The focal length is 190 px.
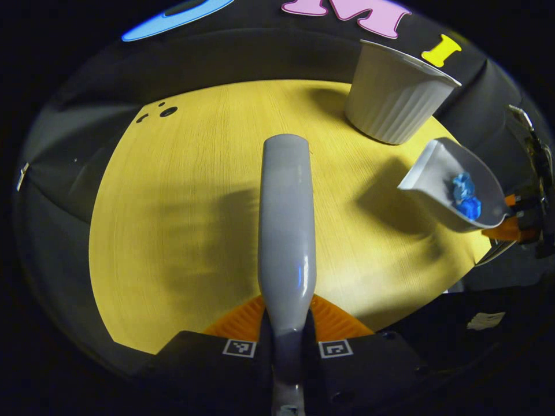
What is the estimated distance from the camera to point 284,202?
11.3 centimetres

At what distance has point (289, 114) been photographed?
0.327m

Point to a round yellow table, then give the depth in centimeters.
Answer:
(180,202), 25.0 centimeters

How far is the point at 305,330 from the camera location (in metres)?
0.087

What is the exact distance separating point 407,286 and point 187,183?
0.381 meters

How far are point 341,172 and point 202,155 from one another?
0.230 metres

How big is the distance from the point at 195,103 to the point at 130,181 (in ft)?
0.865

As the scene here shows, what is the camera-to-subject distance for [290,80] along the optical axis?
1.306ft

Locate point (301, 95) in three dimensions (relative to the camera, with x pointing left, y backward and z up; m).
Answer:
(-0.052, -0.362, 0.304)

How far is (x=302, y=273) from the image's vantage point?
0.318ft

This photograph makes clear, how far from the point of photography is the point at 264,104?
1.131ft

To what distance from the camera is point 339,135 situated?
0.309 meters

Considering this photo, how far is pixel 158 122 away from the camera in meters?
0.337

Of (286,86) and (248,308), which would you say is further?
(286,86)

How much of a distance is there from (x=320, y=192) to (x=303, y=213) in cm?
16.0

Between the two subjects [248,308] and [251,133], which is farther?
[251,133]

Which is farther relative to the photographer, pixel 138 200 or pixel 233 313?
pixel 138 200

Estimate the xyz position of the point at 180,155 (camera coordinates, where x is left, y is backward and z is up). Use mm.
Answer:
(173, -285, 106)
